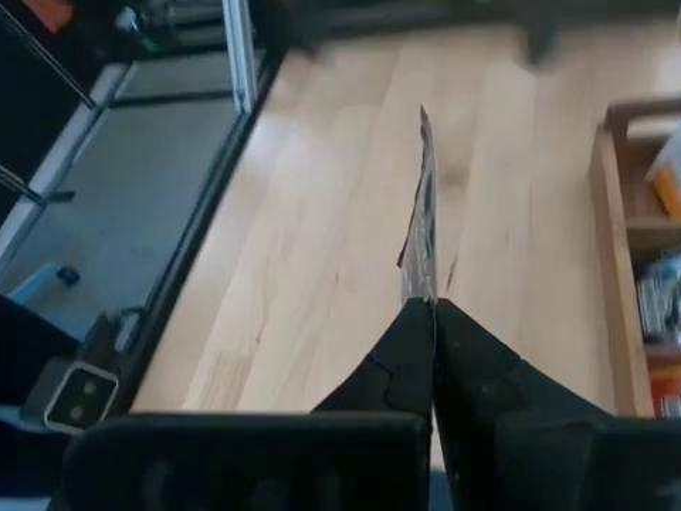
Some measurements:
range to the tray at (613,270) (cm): 25.7
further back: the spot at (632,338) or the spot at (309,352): spot at (309,352)
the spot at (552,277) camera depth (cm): 30.6
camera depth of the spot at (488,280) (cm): 32.1
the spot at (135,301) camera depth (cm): 41.5
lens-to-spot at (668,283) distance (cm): 24.9
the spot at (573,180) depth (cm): 33.8
